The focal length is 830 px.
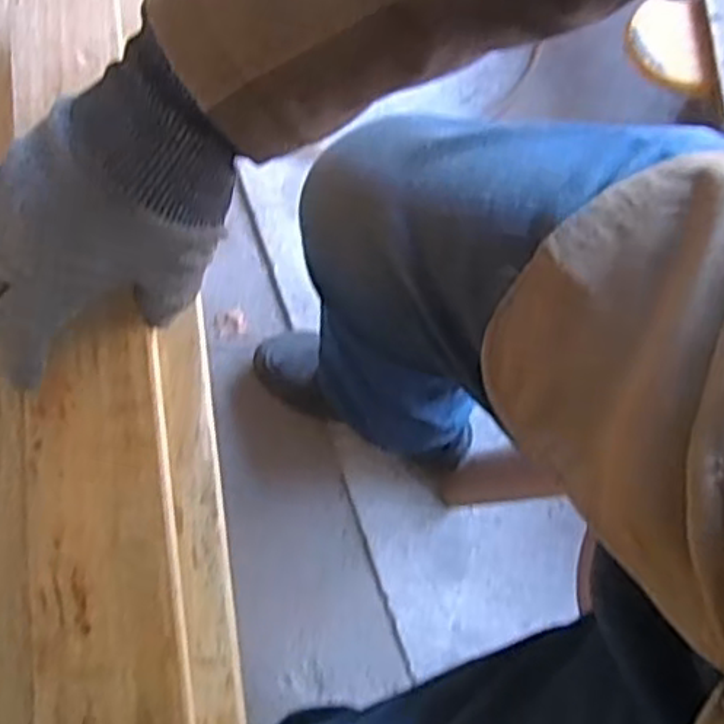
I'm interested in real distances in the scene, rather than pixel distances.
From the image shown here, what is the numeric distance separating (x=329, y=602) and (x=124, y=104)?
2.578 ft

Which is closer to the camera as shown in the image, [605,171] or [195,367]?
[195,367]

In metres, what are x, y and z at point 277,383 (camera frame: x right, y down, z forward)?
(-0.111, 0.025, 1.051)

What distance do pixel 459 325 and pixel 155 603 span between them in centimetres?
28.7

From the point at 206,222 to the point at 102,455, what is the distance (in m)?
0.118

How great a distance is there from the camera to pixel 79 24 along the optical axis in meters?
0.433

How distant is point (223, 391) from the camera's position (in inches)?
40.59

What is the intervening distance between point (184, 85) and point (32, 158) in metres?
0.074

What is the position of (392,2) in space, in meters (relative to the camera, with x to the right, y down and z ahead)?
(0.011, -0.133, 0.298)

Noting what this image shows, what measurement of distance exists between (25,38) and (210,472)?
0.845 ft

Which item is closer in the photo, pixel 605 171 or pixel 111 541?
pixel 111 541

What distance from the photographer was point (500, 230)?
0.528 metres

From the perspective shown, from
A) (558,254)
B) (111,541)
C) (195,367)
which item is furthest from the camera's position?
(558,254)

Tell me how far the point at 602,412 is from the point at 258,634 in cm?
63.7

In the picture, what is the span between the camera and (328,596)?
100.3 cm

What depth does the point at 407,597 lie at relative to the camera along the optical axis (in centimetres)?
101.7

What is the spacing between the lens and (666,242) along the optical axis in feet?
1.596

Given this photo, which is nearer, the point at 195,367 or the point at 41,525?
the point at 41,525

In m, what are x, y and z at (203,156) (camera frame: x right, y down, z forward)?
(-0.065, -0.083, 0.324)

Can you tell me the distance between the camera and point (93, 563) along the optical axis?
36.0 cm

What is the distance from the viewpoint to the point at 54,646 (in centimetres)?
35.3

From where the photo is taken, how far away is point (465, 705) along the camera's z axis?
48.3cm

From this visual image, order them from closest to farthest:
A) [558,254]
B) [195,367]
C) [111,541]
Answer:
[111,541]
[195,367]
[558,254]
